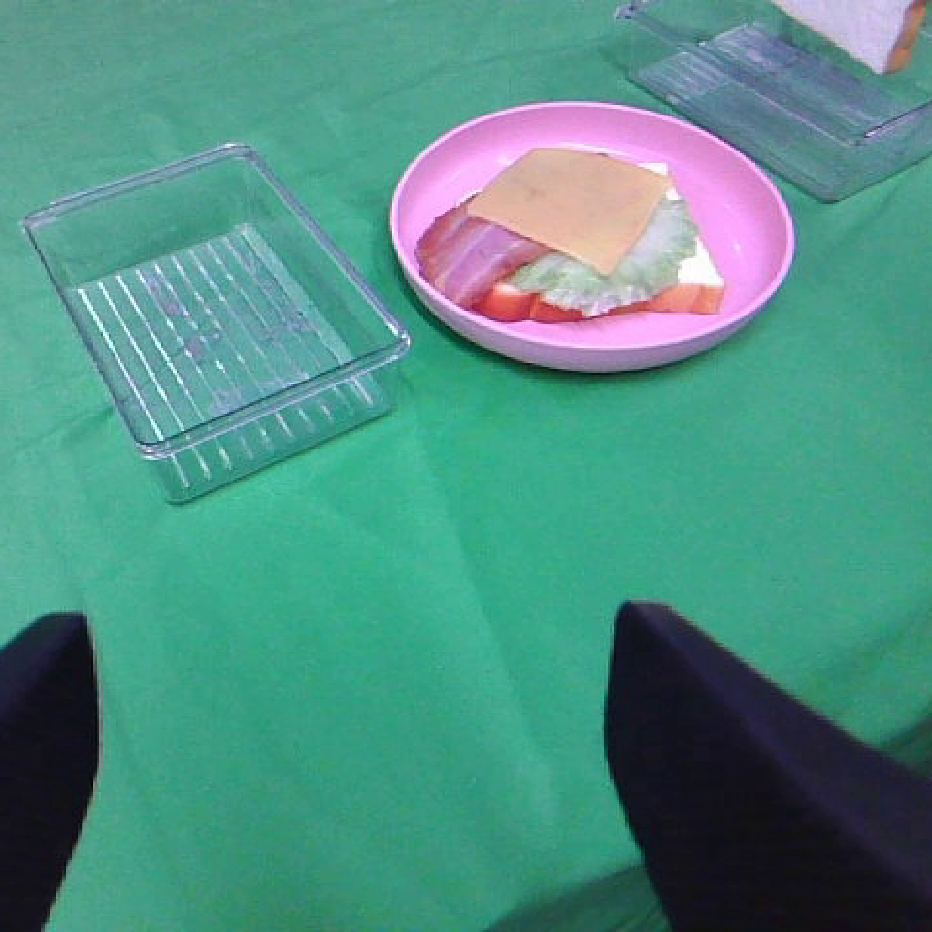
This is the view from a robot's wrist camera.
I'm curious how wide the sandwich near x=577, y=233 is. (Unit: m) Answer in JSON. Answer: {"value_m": 0.145}
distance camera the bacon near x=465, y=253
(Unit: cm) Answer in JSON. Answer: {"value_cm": 50.4}
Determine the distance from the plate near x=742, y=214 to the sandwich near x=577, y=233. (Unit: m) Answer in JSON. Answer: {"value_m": 0.103}
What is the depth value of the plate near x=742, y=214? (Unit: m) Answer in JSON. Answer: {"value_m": 0.533}
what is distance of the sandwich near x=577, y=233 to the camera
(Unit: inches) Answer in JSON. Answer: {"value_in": 19.8}
